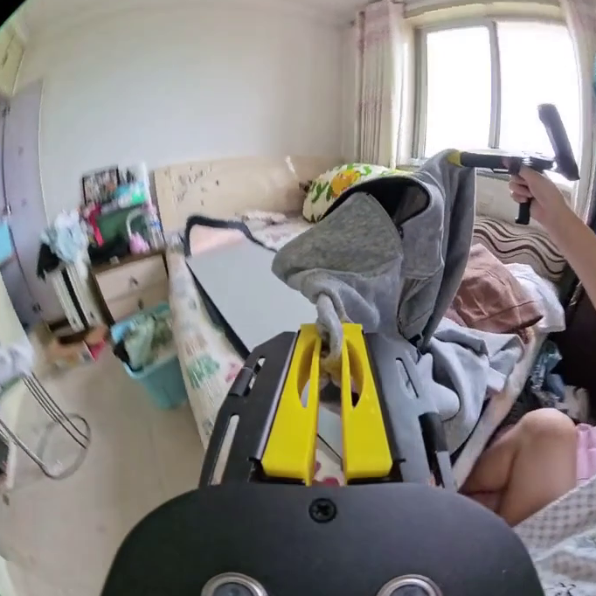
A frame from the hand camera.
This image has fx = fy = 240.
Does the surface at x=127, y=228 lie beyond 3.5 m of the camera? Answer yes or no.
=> no
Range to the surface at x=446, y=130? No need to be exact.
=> about 1.6 m
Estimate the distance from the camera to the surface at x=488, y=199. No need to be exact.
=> about 1.4 m
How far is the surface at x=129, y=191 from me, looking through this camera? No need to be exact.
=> about 1.5 m
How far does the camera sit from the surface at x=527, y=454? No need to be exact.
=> about 0.3 m
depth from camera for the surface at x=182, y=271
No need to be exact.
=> about 1.2 m
